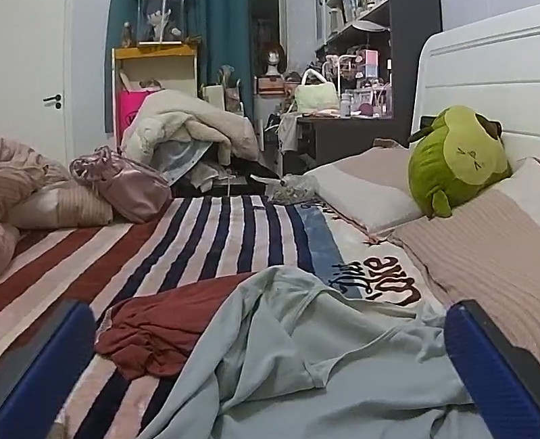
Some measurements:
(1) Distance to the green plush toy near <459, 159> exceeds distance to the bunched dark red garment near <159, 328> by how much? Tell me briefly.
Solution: 33.9 cm more distance.
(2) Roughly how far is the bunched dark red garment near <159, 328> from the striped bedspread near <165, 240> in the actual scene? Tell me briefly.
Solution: ~55.4 cm
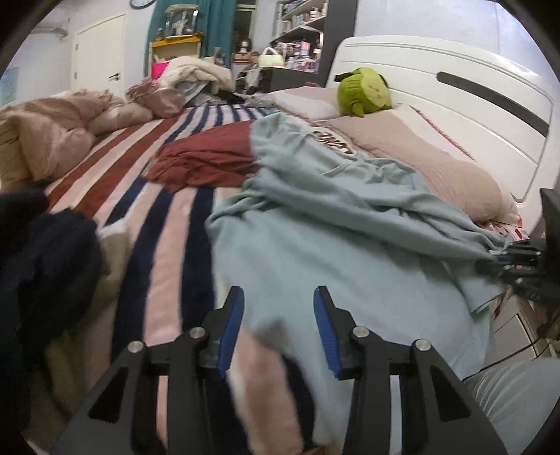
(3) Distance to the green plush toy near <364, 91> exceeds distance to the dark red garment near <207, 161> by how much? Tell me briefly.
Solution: 30.8 cm more distance.
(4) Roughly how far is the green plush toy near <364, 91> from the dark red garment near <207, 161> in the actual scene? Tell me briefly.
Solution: ~69.4 cm
